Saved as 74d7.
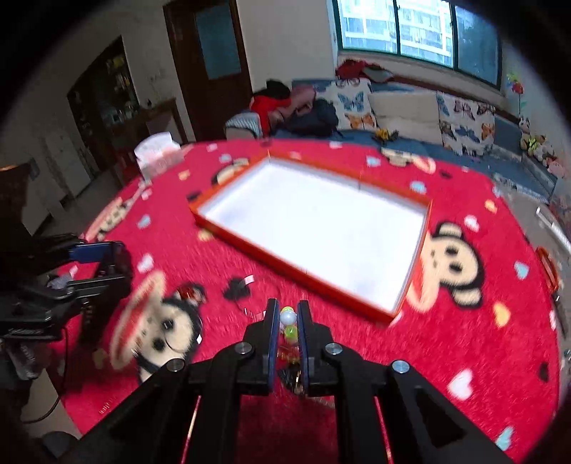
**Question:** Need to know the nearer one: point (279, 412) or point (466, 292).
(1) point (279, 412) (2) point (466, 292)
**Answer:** (1)

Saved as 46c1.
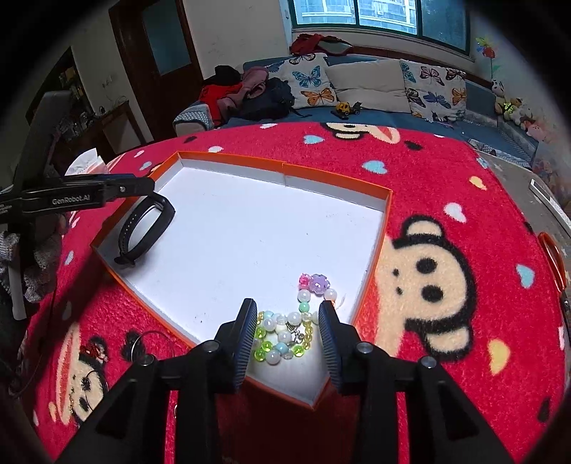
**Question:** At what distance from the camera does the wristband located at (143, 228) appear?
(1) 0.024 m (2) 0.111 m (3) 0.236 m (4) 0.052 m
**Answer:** (3)

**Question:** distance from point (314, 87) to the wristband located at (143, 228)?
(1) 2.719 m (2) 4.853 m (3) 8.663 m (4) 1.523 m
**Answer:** (4)

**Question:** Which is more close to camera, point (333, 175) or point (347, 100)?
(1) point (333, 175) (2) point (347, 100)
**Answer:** (1)

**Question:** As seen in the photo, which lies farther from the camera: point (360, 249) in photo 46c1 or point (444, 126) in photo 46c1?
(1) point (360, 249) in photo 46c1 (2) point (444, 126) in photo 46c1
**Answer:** (2)

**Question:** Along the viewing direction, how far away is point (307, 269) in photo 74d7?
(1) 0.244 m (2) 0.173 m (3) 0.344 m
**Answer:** (1)

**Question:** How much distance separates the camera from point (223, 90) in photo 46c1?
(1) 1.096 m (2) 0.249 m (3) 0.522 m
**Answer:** (1)

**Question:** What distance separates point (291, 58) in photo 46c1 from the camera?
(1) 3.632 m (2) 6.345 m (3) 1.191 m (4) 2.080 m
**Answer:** (3)

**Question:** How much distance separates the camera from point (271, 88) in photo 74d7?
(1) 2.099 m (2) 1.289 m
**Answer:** (2)

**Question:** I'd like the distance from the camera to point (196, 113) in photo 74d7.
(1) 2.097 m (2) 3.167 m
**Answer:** (1)

